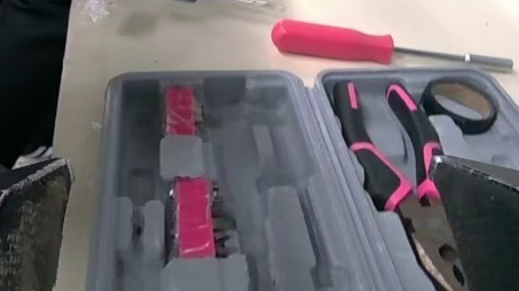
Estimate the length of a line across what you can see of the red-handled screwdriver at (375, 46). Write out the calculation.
Physical size ≈ 16.8 cm
Edges: (271, 34), (513, 63)
Size in pixels = sqrt((513 - 271)^2 + (63 - 34)^2) = 244 px
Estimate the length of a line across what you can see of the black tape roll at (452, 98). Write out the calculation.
Physical size ≈ 4.2 cm
Edges: (426, 85), (494, 121)
Size in pixels = sqrt((494 - 426)^2 + (121 - 85)^2) = 77 px
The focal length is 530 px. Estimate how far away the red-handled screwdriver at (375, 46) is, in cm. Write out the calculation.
Distance = focal length * physical size / size in pixels = 530 * 16.8 / 244 = 36.5 cm
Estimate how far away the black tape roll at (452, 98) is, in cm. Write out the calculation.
Distance = focal length * physical size / size in pixels = 530 * 4.2 / 77 = 28.9 cm
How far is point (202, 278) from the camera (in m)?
0.22
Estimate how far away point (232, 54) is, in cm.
37.0
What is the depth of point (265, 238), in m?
0.24
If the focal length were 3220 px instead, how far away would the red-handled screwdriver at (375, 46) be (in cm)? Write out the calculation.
Distance = focal length * physical size / size in pixels = 3220 * 16.8 / 244 = 221.7 cm
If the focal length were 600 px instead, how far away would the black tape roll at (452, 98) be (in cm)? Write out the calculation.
Distance = focal length * physical size / size in pixels = 600 * 4.2 / 77 = 32.7 cm
